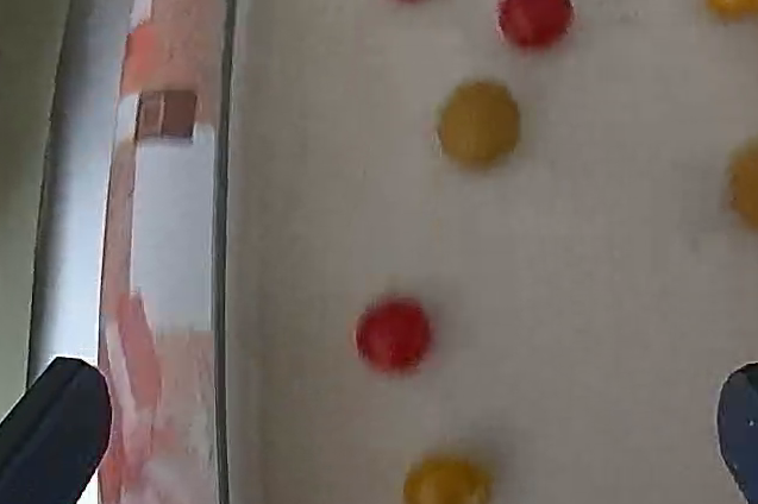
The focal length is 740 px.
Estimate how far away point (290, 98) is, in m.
0.237
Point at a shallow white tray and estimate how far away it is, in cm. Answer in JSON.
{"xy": [592, 283], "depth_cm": 21.3}
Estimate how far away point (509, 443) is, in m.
0.203
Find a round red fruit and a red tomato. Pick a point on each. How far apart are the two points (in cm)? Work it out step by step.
Round red fruit: at (393, 331), depth ≈ 19.9 cm
Red tomato: at (532, 14), depth ≈ 22.2 cm
Offset in the image plane ≈ 10.1 cm
Depth offset = 22.2 - 19.9 = 2.3 cm
Distance = √(offset in the image plane² + depth offset²) = √(10.1² + 2.3²) = 10.4 cm
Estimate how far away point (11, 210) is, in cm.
64.9
